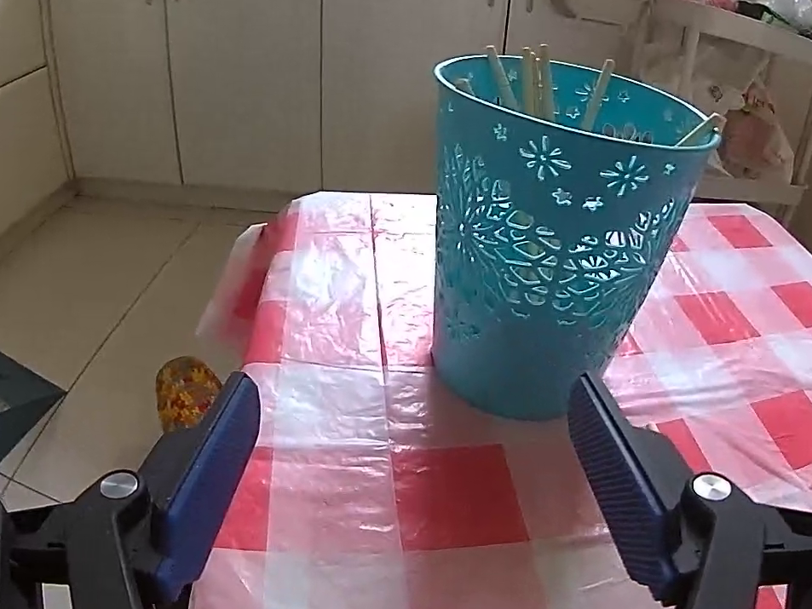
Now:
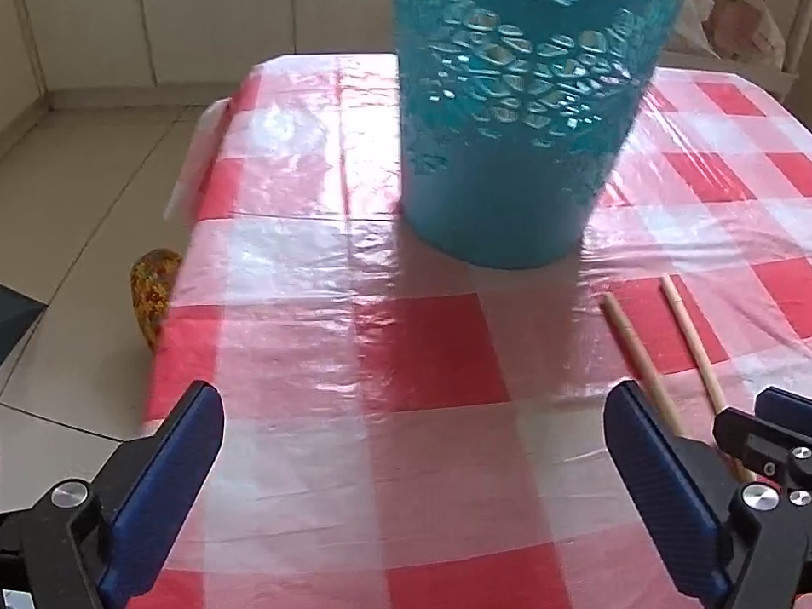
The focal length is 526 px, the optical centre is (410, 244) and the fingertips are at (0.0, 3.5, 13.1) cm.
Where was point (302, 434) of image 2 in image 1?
[348, 568]
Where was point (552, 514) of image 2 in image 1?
out of view
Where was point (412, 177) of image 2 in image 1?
[448, 339]
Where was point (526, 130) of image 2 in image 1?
[552, 312]
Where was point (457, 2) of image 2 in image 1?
[498, 201]
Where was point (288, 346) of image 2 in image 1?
[333, 489]
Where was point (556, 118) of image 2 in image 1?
[579, 302]
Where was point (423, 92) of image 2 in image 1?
[463, 271]
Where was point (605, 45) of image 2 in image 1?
[626, 241]
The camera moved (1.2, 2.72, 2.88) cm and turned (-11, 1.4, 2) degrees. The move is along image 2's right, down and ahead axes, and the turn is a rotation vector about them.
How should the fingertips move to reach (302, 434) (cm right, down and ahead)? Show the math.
In image 1: (348, 568)
Lens distortion: large, but it has little effect on this depth
Without the rotation = (348, 568) rotated by (11, -1.4, -2) degrees = (350, 445)
Shift in x = 350 - 302 = 48 px
Pixels from centre = 350 - 410 = -60 px
Depth = (focal length × move right - pixels from centre × move ahead) / shift = (526 × 1.2 - (-60) × 2.88) / 48 = (631.2 - (-172.8)) / 48 = 804 / 48 = 16.8 cm
Right of the camera ≈ -3.7 cm
Down from the camera ≈ 6.5 cm
From the fingertips = (right, down, depth) - fingertips = (-3.7, 6.5, 16.8) - (0.0, 3.5, 13.1) = (-3.7, 3.0, 3.7) cm
Between the fingers? no
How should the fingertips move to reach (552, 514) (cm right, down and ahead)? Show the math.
In image 1: out of view, so can't triangulate
Depth by eye ≈ 15.6 cm
Right of the camera ≈ 4.8 cm
Down from the camera ≈ 9.1 cm
From the fingertips = (right, down, depth) - fingertips = (4.8, 9.1, 15.6) - (0.0, 3.5, 13.1) = (4.8, 5.6, 2.5) cm
Between the fingers? no
